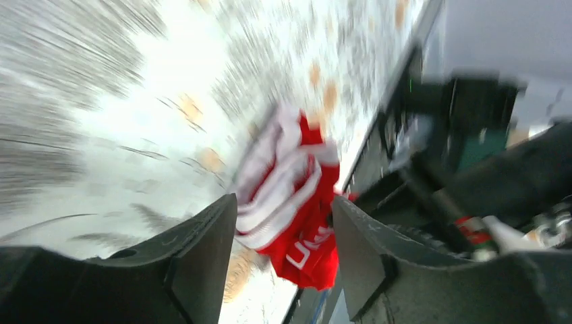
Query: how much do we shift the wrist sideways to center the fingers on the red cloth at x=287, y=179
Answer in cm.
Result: right by 0.2 cm
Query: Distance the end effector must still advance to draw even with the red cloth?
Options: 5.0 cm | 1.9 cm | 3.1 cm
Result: 5.0 cm
